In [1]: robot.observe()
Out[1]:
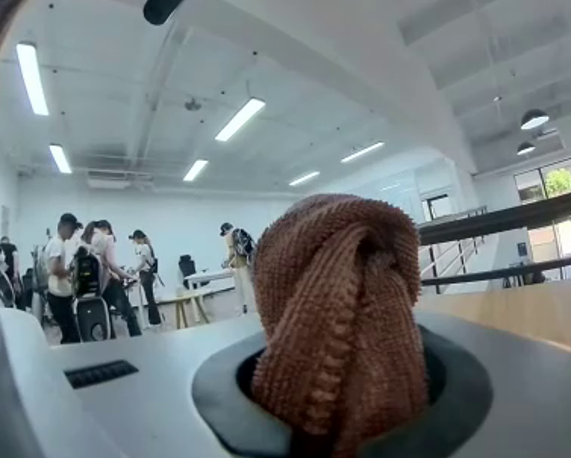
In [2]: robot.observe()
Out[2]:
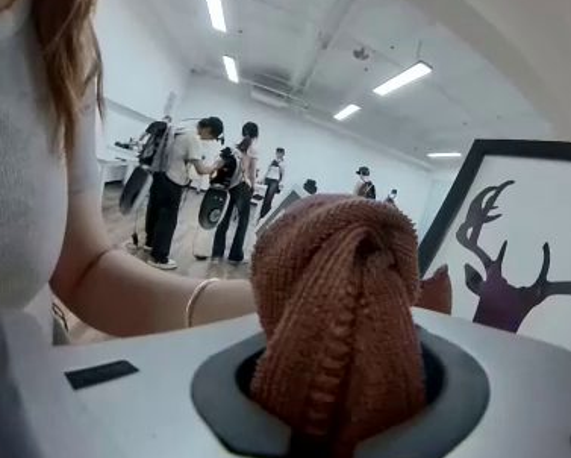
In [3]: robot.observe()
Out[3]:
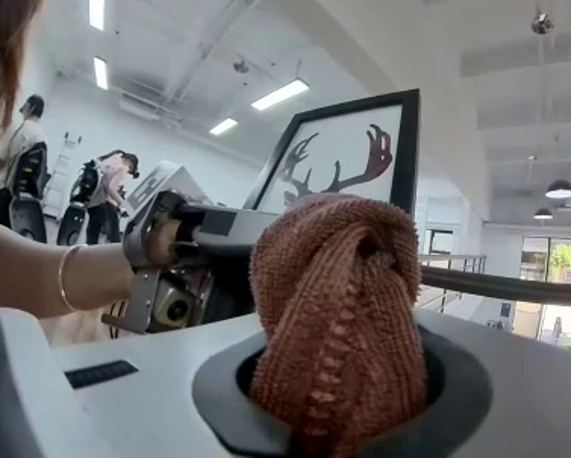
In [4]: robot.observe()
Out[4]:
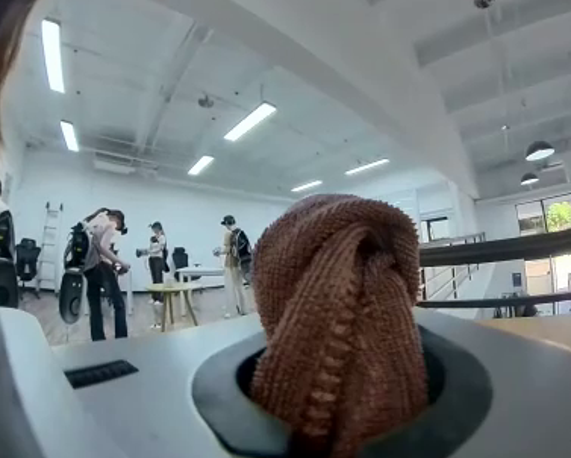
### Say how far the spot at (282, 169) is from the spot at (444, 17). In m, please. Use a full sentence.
Measured in 3D, the distance from the spot at (282, 169) to the spot at (444, 17) is 5.6 metres.

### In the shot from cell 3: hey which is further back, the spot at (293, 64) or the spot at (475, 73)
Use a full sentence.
Ranking the spot at (293, 64) and the spot at (475, 73) by depth, the farther comes out as the spot at (293, 64).

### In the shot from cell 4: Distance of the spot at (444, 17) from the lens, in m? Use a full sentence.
In camera coordinates, the spot at (444, 17) has a depth of 1.7 metres.

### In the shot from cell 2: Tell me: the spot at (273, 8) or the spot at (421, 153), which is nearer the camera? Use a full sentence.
The spot at (273, 8) and the spot at (421, 153) differ in depth, and the closer of them is the spot at (273, 8).

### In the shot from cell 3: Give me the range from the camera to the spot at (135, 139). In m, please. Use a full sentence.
The spot at (135, 139) sits 5.3 metres from the camera.

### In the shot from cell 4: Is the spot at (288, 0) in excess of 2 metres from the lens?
No

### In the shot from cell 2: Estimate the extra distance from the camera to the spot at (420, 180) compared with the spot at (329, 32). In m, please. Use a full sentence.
The spot at (420, 180) is more remote from the camera than the spot at (329, 32) by 3.0 metres.

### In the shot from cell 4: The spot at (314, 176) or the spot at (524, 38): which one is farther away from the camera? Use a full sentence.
As for the spot at (314, 176) and the spot at (524, 38), the farther away is the spot at (314, 176).

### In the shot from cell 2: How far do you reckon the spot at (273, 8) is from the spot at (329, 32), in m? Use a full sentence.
The Euclidean distance from the spot at (273, 8) to the spot at (329, 32) measures 1.0 metres.

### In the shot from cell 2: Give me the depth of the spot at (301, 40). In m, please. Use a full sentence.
The spot at (301, 40) is at a depth of 3.1 metres.

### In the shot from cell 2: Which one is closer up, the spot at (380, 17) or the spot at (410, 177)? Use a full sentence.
In the comparison between the spot at (380, 17) and the spot at (410, 177), the closer to the camera is the spot at (380, 17).

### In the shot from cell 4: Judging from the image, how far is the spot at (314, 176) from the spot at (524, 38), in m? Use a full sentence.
The spot at (314, 176) and the spot at (524, 38) are 6.2 metres apart.

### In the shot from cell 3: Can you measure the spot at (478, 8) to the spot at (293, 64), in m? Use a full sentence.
The spot at (478, 8) and the spot at (293, 64) sit about 2.9 metres from each other.

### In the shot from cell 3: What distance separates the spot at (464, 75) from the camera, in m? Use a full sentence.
The spot at (464, 75) sits 2.2 metres from the camera.

